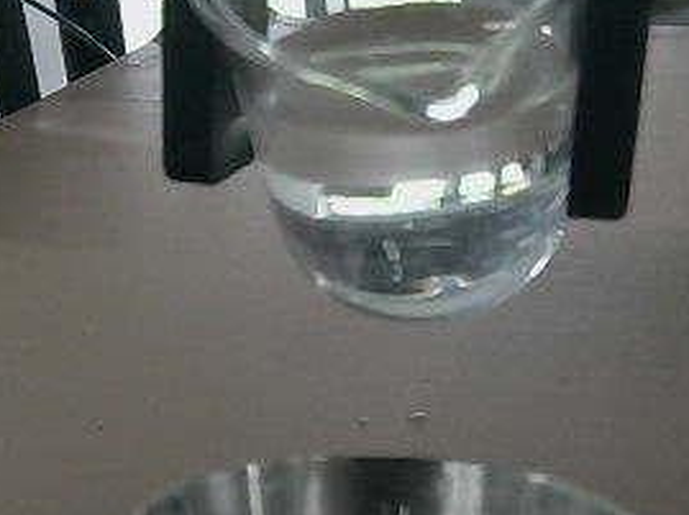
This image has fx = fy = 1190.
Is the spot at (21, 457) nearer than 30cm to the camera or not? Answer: No
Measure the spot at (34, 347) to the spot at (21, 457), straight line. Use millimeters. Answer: I get 110mm.
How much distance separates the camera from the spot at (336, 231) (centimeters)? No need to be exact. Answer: Roughly 15cm.
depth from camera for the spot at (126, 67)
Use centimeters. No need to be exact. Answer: That's 115cm.
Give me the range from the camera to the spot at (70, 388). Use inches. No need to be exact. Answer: The camera is 23in from the spot at (70, 388).
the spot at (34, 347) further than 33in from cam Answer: No
